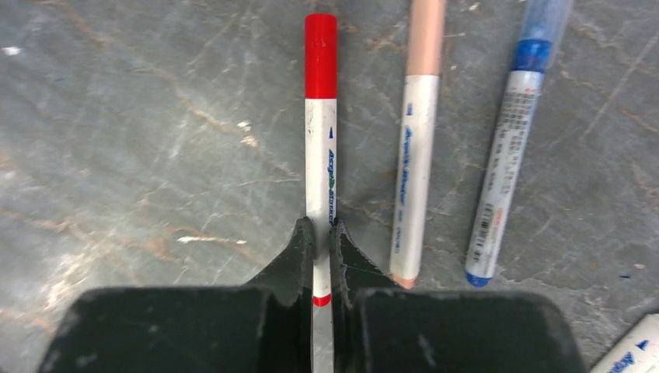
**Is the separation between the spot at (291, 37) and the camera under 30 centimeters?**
Yes

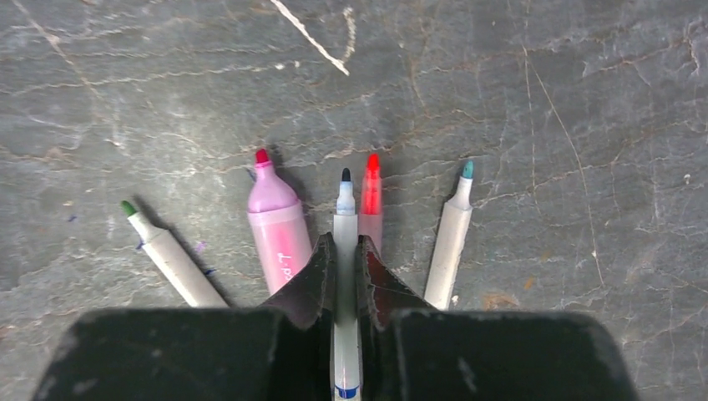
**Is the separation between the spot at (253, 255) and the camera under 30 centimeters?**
Yes

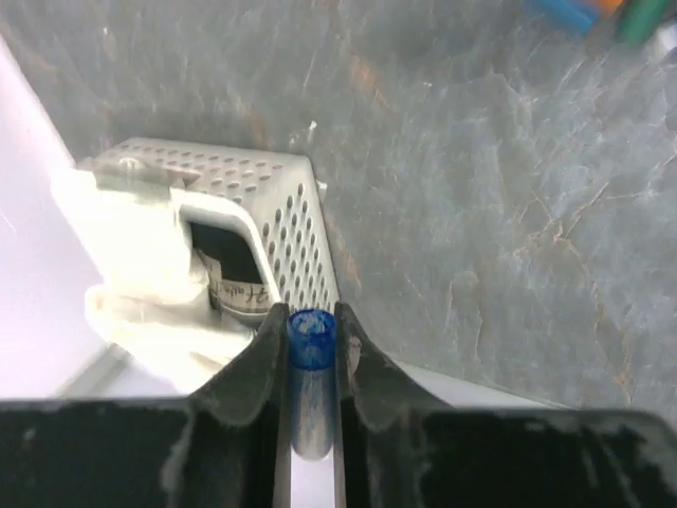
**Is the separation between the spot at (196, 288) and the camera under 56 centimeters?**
Yes

